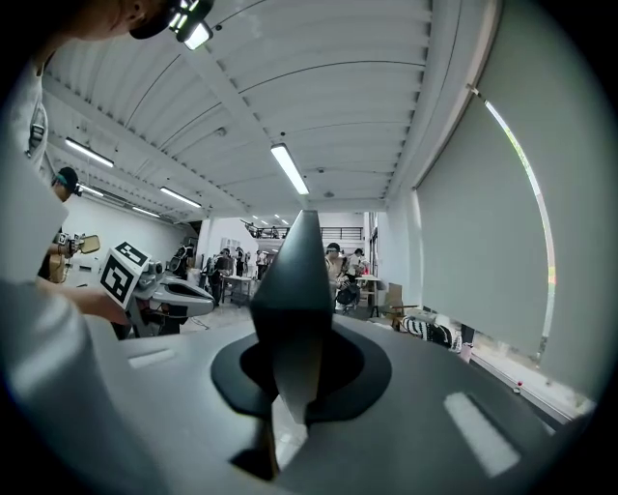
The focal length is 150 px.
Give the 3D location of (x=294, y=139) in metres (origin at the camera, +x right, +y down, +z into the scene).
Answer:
(-0.210, -1.436, 1.771)

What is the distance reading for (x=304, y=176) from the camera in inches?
104.58

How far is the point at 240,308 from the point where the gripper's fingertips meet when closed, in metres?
4.15

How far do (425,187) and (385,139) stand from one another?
2.879ft

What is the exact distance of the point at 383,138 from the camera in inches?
62.23

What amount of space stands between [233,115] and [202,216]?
4.41 metres

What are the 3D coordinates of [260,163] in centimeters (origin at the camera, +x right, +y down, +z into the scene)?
(-86.3, -140.5, 232.6)

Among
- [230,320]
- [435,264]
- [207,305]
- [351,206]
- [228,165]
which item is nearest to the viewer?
[207,305]

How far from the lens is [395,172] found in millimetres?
2158

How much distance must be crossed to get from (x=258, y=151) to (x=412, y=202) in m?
2.61

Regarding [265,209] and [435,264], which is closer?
[435,264]

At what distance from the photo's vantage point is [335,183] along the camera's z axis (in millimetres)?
2796

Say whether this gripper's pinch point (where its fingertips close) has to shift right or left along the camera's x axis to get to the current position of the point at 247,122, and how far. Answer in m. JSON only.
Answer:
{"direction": "left", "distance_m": 0.755}

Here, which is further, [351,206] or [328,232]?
[328,232]

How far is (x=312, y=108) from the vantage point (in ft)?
4.23

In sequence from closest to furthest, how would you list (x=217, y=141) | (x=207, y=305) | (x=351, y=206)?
(x=207, y=305)
(x=217, y=141)
(x=351, y=206)

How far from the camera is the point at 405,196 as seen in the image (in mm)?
2127

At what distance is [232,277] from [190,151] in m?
3.13

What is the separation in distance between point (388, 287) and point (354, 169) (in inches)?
96.70

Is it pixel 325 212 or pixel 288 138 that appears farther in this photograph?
pixel 325 212

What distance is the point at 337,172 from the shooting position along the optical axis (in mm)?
2447

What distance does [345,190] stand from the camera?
307.6cm

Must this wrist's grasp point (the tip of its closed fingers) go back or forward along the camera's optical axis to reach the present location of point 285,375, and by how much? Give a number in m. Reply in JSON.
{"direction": "back", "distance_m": 0.043}

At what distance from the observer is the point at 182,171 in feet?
7.55

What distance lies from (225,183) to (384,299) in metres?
4.48

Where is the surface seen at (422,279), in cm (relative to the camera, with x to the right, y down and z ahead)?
(167.6, 53.8, 181.9)

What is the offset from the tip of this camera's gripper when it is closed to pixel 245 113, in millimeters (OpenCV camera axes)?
(-736, -1576, 1191)
